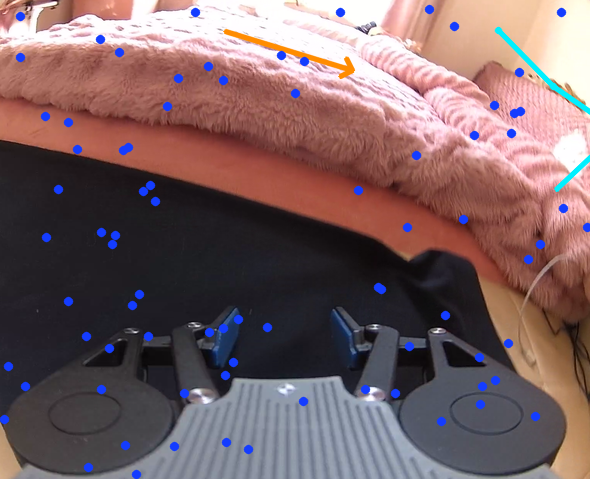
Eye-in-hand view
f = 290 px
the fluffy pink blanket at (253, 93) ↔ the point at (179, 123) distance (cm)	8.6
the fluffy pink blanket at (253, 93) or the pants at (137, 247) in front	pants
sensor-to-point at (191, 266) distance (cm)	18.5
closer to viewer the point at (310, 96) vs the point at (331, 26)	point at (310, 96)
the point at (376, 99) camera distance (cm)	33.8
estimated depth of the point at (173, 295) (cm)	16.5
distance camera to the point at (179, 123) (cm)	27.6
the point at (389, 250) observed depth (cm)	23.8
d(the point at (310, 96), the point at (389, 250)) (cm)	18.5
